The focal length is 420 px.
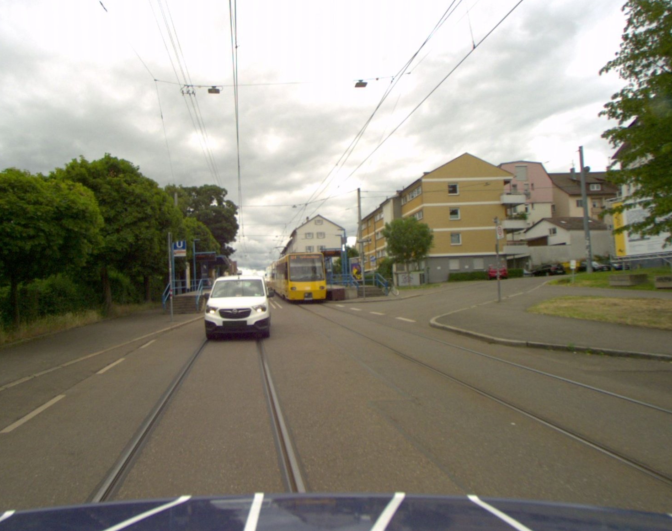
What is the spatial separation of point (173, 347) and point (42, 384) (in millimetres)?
4178

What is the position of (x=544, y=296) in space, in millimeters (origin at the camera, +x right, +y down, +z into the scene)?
(11014, 1753, 25300)

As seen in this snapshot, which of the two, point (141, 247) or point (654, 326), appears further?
point (141, 247)

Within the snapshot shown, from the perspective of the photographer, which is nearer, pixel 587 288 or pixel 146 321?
pixel 146 321

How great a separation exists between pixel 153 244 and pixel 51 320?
5.79 metres

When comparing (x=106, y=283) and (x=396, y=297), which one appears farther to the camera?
(x=396, y=297)

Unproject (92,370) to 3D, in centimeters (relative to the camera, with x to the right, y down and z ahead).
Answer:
(-497, 213, 761)

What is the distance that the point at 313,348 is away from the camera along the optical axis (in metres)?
10.5

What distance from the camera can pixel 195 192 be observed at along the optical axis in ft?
209

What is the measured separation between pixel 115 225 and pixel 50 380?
416 inches

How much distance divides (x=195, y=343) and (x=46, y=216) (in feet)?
16.4

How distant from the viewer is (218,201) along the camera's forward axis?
62.1 meters

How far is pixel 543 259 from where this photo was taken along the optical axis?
59.1 meters

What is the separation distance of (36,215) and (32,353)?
3.48 m

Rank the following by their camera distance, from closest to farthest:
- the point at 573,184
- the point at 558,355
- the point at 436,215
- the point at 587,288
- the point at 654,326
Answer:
the point at 558,355 < the point at 654,326 < the point at 587,288 < the point at 436,215 < the point at 573,184

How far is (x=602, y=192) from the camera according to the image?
74.0m

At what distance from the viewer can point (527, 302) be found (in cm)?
2153

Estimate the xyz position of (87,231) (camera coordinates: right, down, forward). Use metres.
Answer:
(-6.58, -0.91, 10.03)

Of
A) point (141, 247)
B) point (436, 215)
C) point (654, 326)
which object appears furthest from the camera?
point (436, 215)

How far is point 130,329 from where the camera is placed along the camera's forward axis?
14.1m

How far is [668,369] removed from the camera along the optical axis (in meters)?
8.47

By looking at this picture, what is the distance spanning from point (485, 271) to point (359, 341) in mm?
39922

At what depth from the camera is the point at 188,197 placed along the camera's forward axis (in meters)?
57.6
